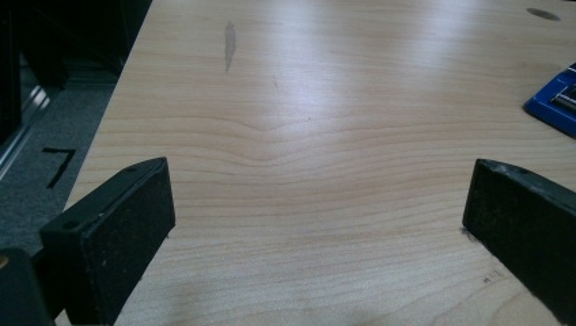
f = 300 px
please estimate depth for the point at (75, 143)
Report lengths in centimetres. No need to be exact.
approx. 104 centimetres
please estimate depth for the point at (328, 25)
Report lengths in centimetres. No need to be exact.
approx. 30 centimetres
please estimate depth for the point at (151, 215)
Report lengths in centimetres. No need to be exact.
approx. 8 centimetres
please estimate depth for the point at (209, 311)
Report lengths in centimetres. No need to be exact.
approx. 11 centimetres
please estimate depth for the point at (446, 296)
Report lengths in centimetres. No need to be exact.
approx. 12 centimetres
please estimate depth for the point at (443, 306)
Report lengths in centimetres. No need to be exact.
approx. 12 centimetres
